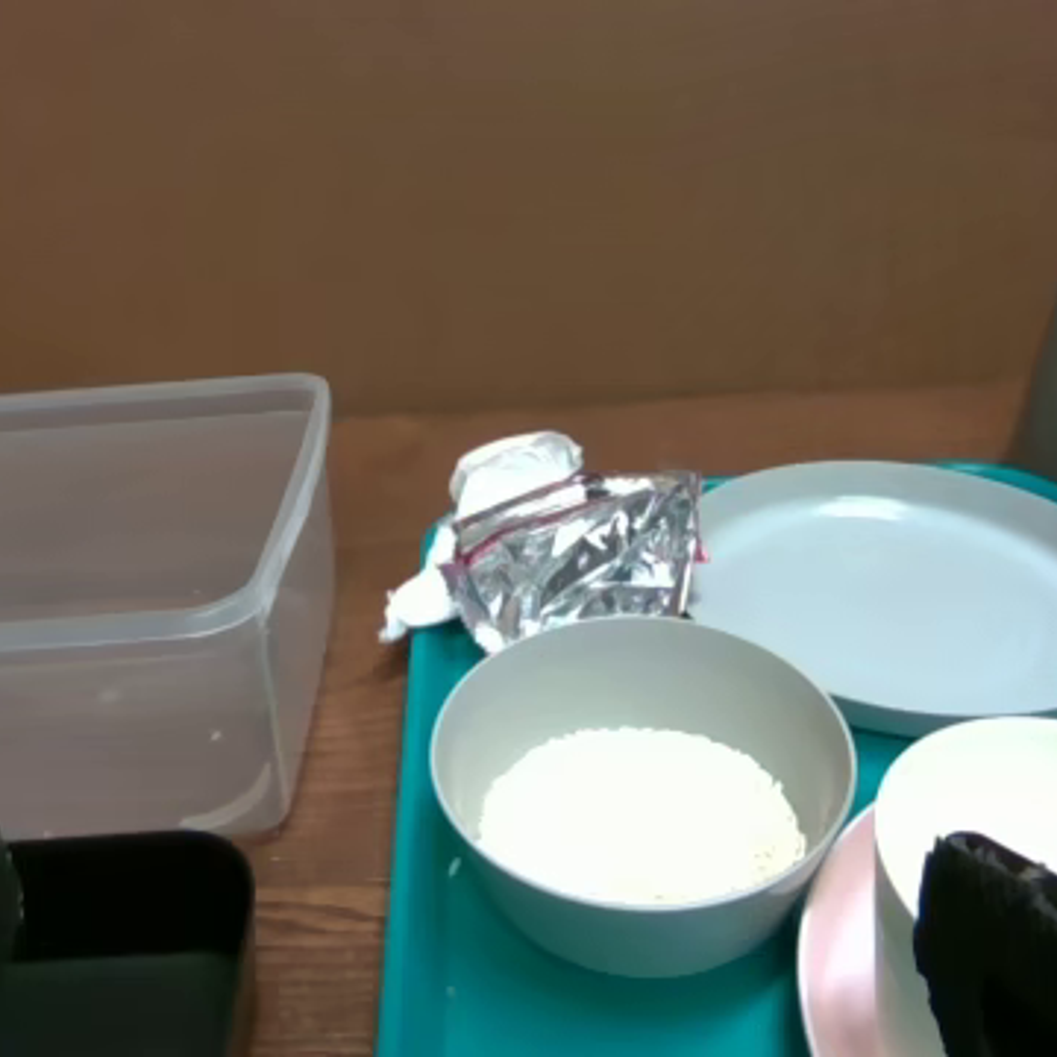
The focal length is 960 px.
- Looking at the picture, what's the actual width of the bowl? Use cm. Roughly is fine.
= 12
- Can you tell how far the bowl is from the camera? Use cm. Roughly is fine.
= 31
